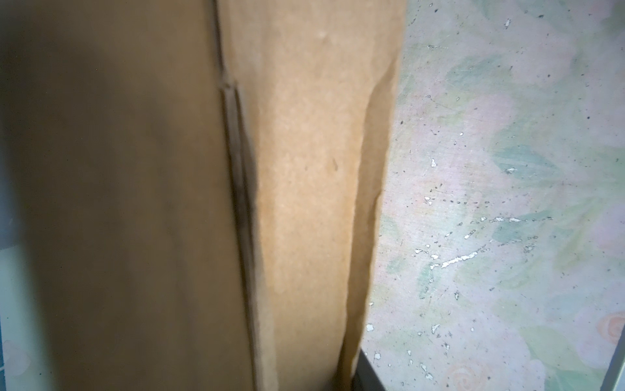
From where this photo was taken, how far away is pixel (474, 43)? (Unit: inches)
Looks like 7.3 inches.

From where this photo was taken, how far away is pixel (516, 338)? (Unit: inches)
Looks like 8.2 inches.

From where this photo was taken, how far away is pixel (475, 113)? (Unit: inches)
Looks like 7.5 inches.

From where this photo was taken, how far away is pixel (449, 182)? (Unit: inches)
Looks like 7.9 inches.

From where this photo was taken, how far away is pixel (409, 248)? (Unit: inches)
Looks like 8.4 inches.

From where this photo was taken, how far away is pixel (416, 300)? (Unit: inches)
Looks like 8.6 inches.

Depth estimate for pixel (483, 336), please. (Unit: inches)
Looks like 8.4 inches.

